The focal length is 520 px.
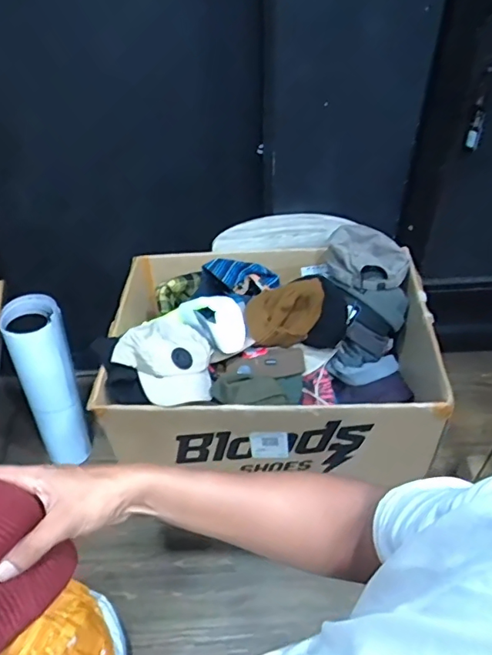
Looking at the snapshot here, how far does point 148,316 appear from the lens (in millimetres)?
1357

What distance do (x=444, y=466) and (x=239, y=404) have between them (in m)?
1.107

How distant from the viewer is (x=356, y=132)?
1.215 meters

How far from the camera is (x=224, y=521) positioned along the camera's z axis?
1.600ft

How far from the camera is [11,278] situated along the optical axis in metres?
1.690

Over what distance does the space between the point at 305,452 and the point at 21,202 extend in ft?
3.765

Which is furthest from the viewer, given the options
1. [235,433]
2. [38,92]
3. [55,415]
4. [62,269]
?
[62,269]

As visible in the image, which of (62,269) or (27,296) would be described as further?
(62,269)

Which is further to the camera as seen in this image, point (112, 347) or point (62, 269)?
point (62, 269)

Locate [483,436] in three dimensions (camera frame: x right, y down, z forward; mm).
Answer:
(781, 361, 1744)

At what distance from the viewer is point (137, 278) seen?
131.8cm

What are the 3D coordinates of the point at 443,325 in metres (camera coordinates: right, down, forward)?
(0.696, -0.005, 1.874)

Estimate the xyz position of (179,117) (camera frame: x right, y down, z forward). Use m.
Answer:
(-0.189, -0.590, 1.471)

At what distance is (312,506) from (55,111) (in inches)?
53.79

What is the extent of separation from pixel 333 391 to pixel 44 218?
1068 mm

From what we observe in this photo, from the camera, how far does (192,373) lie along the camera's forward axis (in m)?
1.044

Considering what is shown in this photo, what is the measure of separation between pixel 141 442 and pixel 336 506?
0.677 meters

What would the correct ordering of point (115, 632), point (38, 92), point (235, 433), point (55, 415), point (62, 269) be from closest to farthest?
point (235, 433) → point (115, 632) → point (38, 92) → point (55, 415) → point (62, 269)

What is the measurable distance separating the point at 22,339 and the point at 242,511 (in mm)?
1083

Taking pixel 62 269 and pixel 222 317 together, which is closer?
pixel 222 317

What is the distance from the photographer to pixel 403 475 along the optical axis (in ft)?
3.581

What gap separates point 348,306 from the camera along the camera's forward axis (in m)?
1.188

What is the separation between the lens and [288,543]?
490 millimetres
